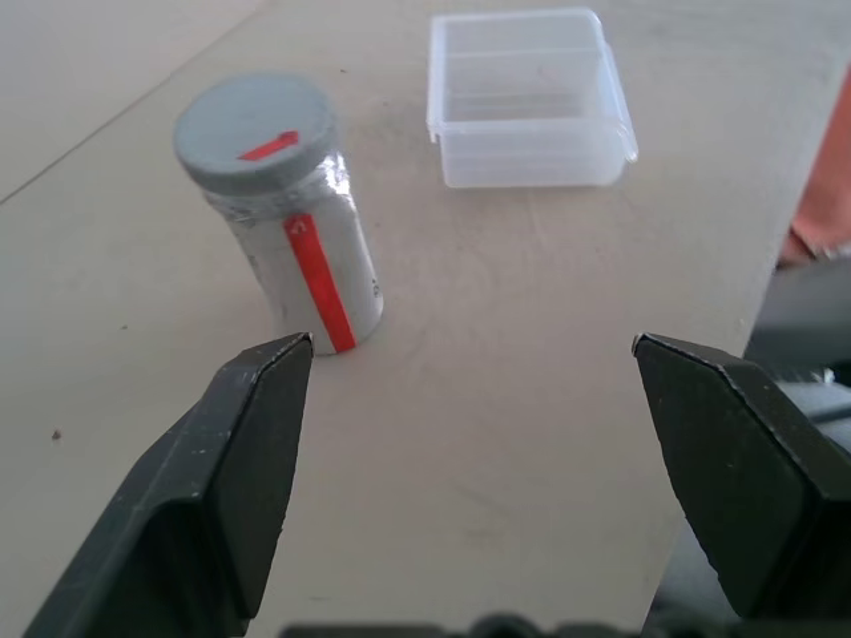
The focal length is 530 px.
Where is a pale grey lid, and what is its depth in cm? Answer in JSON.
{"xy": [261, 129], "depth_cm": 16.2}
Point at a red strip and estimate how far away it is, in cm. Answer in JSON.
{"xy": [299, 226], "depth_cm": 17.8}
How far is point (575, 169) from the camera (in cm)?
27.4
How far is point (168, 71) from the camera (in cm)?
37.7
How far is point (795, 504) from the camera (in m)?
0.062
